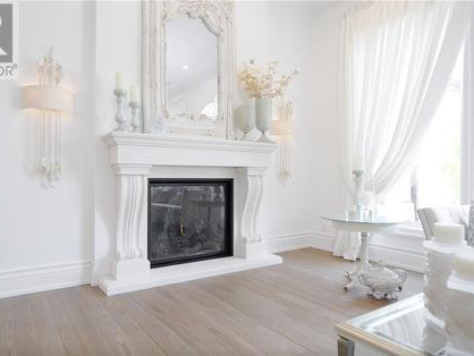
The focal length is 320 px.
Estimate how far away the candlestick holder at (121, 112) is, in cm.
287.1
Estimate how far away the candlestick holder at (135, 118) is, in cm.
295.6
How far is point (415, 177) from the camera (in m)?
3.52
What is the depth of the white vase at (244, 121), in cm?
355.3
